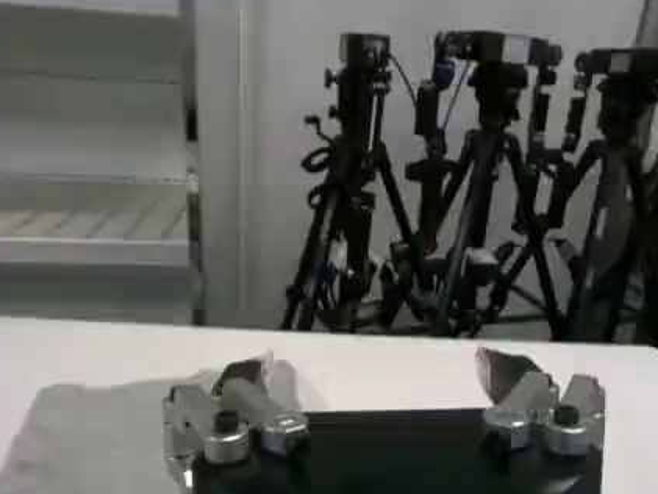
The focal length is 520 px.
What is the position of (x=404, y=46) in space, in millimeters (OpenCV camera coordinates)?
(193, -513, 1321)

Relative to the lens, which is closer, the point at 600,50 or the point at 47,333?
the point at 47,333

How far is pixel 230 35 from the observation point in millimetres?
1141

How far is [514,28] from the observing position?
1.330m

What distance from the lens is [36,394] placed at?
14.58 inches

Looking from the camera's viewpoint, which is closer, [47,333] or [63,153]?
[47,333]

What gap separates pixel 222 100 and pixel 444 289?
2.042ft

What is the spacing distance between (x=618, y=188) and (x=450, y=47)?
456 millimetres

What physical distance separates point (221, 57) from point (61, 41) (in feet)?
1.009

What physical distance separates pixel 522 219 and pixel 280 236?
25.32 inches

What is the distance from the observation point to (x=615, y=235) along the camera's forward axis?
1017 mm

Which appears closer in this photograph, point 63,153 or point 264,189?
point 63,153

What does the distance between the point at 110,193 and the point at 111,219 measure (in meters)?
0.151

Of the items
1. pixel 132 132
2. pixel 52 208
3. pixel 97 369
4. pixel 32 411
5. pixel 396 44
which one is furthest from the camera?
pixel 396 44

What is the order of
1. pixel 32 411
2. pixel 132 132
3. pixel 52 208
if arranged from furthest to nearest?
pixel 132 132 → pixel 52 208 → pixel 32 411

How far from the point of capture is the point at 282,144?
1349 millimetres

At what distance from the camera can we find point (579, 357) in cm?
43.9

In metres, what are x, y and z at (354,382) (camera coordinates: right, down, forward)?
(0.020, 0.104, 0.398)

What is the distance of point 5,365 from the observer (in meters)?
0.403

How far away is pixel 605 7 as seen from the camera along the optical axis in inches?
52.32

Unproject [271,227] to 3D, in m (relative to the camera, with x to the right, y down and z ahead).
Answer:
(-0.153, -0.052, 1.412)

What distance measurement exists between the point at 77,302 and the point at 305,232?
22.50 inches

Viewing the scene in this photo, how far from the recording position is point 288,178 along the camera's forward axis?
137.5 centimetres
